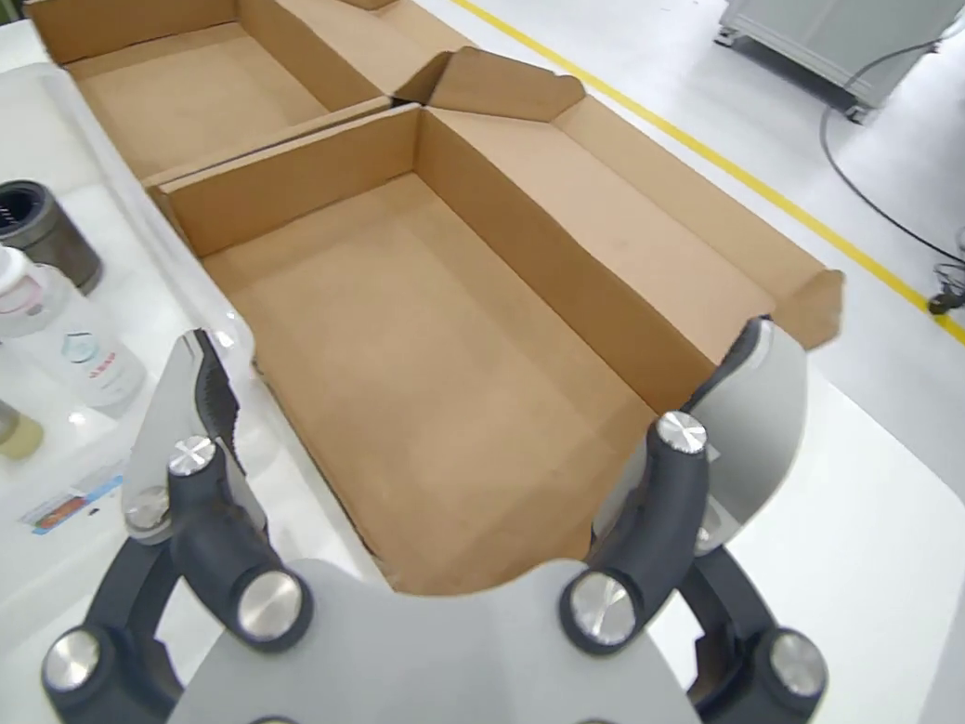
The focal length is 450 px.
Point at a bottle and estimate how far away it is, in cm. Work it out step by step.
Pixel: (32, 308)
Endpoints: (11, 345), (63, 275)
Span in pixels = √((63 − 11)² + (345 − 275)²) = 87 px
Real span ≈ 4.0 cm
Distance = focal length × real span ÷ span in pixels = 450 × 4.0 ÷ 87 = 20.7 cm
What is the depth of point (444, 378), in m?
0.314
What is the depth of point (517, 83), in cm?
44.0
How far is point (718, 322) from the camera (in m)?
0.316
